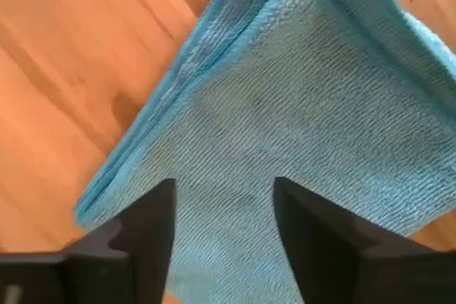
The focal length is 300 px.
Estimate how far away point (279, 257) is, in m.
0.19
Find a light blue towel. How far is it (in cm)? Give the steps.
Pixel: (316, 93)
Endpoints: (177, 57), (406, 233)
Size in pixels = sqrt((406 - 177)^2 + (233 - 57)^2) = 289 px
Real size ≈ 16.4 cm
Depth = focal length * real size / size in pixels = 300 * 16.4 / 289 = 17.0 cm
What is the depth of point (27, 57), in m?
0.17
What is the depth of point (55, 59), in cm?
17.3
